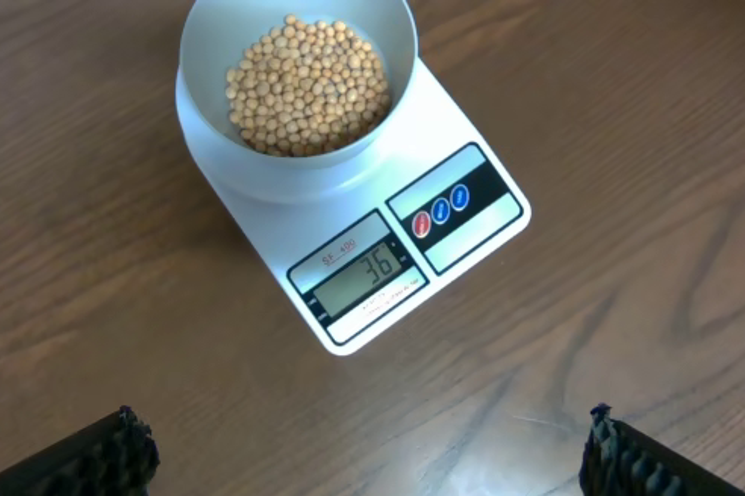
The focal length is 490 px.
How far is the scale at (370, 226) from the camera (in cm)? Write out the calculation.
Real span ≈ 15.0 cm
Edges: (241, 227), (441, 88)
Span in the image = sqrt((441 - 241)^2 + (227 - 88)^2) = 244 px
Depth = focal length * real span / span in the image = 490 * 15.0 / 244 = 30.1 cm
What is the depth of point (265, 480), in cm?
29.4
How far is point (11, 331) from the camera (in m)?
0.309
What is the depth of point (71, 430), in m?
0.300
